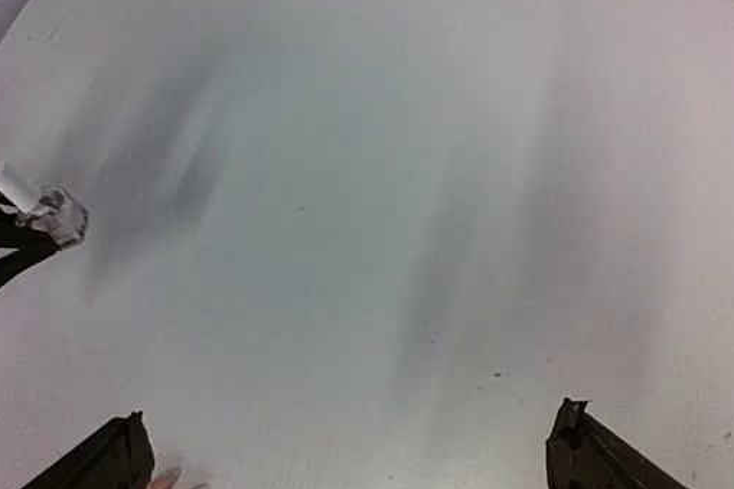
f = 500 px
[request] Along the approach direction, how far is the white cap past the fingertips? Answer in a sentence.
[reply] The white cap lies ahead of the gripper tips, along the gripper axis, by 14.4 centimeters.
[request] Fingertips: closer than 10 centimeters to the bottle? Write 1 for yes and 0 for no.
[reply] 0
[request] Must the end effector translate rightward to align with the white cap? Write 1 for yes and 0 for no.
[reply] 0
